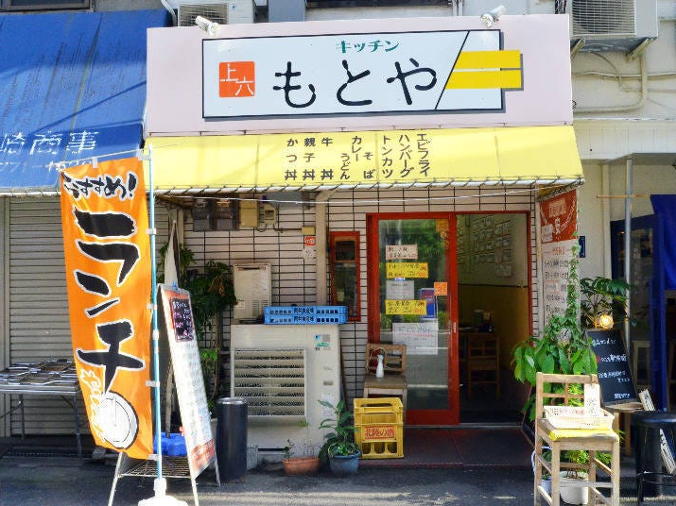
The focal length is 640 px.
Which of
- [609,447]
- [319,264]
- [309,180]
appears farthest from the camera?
[319,264]

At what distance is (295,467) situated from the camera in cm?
736

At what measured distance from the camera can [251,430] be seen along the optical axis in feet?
25.7

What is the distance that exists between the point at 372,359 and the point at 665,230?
399 cm

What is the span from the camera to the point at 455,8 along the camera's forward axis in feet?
28.0

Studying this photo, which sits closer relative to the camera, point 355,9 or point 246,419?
point 246,419

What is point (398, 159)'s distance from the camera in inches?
269

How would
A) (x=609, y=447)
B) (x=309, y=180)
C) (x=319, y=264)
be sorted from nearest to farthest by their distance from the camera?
(x=609, y=447)
(x=309, y=180)
(x=319, y=264)

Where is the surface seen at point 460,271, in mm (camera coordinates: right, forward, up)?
(2579, 13486, -387)

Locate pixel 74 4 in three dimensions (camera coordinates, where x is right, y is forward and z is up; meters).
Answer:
(-3.77, 9.14, 3.56)

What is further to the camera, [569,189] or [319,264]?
[319,264]

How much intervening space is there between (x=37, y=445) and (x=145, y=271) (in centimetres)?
419

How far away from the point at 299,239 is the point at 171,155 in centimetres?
237

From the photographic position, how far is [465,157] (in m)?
6.81

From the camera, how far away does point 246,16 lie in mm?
8633

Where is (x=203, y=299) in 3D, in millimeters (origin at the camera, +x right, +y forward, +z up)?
(-1684, 8036, -587)

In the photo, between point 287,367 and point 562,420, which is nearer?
point 562,420

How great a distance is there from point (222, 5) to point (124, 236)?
427 centimetres

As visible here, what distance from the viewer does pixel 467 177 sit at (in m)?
6.64

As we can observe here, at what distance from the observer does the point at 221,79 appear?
7.26 metres

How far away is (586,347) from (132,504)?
5.00 meters

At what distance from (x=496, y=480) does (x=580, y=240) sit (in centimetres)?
346

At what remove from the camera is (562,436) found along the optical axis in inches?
216
